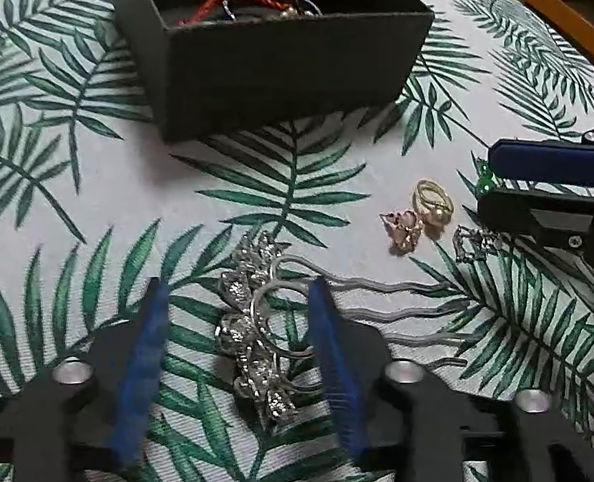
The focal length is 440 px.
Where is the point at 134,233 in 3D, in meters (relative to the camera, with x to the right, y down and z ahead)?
(-0.057, -0.002, 0.148)

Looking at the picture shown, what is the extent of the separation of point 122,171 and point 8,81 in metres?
0.09

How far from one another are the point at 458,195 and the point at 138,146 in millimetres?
144

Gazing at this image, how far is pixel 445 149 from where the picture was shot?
0.696 ft

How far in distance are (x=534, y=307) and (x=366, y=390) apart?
12.7 cm

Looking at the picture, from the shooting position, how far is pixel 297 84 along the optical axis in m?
0.18

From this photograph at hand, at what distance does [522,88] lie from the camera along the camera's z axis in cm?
27.3

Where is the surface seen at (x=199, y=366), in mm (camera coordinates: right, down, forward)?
(-29, 39, 130)

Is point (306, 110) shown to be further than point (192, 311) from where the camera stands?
Yes

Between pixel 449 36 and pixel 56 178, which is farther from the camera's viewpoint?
pixel 449 36

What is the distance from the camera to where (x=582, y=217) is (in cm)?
13.3

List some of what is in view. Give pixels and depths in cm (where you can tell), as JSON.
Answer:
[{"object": "pink earring", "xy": [405, 227], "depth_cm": 17.6}, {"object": "silver rhinestone hair comb", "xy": [258, 337], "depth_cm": 12.8}, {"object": "gold pearl ring", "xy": [434, 199]}, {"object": "black open box", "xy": [298, 65], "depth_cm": 16.7}, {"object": "red cord bracelet", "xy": [233, 2]}]

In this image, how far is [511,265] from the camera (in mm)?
180

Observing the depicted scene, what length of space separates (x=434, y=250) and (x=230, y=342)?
93 mm

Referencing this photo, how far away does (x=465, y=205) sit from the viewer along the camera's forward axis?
0.19 metres

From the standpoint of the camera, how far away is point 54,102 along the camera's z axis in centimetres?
17.2

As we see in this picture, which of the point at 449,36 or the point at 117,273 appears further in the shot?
the point at 449,36

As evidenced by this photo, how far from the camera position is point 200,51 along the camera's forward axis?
139mm
